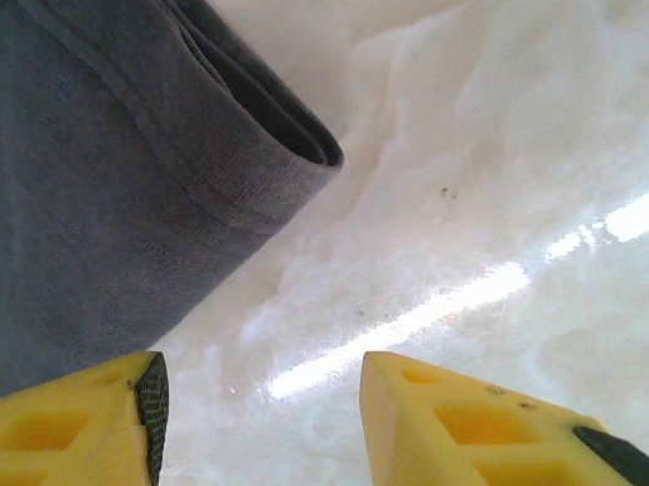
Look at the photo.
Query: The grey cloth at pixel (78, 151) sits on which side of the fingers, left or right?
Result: left
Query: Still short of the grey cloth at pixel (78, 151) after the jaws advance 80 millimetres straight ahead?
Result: No
